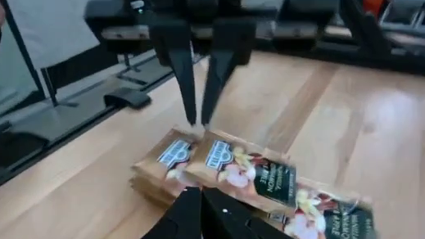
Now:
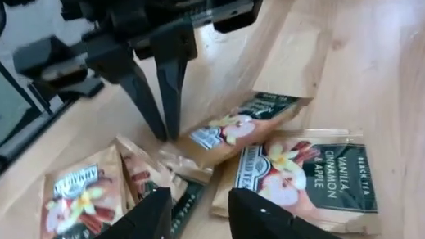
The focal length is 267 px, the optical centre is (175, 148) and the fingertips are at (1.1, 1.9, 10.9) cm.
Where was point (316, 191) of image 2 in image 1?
[332, 236]
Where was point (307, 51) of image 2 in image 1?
[341, 125]
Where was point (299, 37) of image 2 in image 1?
[335, 110]
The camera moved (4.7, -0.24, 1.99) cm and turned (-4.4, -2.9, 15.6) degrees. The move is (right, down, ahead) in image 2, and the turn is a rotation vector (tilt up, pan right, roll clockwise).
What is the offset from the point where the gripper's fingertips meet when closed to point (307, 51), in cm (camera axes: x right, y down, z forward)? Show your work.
Match in image 1: (341, 125)
Lens distortion: small
With the camera's turn undone = (341, 125) rotated by (4.4, 2.9, -15.6) degrees = (347, 55)
Disparity in x = 347 − 307 = 40 px
Pixels from centre = 347 − 175 = 172 px
Depth = (focal length × move right − pixels from centre × move ahead) / disparity = (267 × 4.7 − 172 × 1.99) / 40 = (1254.9 − 342.28) / 40 = 912.62 / 40 = 22.8 cm
Right of the camera ≈ 11.3 cm
Down from the camera ≈ -8.4 cm
From the fingertips = (right, down, depth) − fingertips = (11.3, -8.4, 22.8) − (1.1, 1.9, 10.9) = (10.2, -10.3, 11.9) cm
Between the fingers? no
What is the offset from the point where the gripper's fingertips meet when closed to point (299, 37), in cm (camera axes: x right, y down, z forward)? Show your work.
Match in image 1: (335, 110)
Lens distortion: small
With the camera's turn undone = (335, 110) rotated by (4.4, 2.9, -15.6) degrees = (337, 41)
Disparity in x = 337 − 299 = 38 px
Pixels from centre = 337 − 175 = 162 px
Depth = (focal length × move right − pixels from centre × move ahead) / disparity = (267 × 4.7 − 162 × 1.99) / 38 = (1254.9 − 322.38) / 38 = 932.52 / 38 = 24.5 cm
Right of the camera ≈ 11.4 cm
Down from the camera ≈ -10.3 cm
From the fingertips = (right, down, depth) − fingertips = (11.4, -10.3, 24.5) − (1.1, 1.9, 10.9) = (10.3, -12.2, 13.6) cm
Between the fingers? no
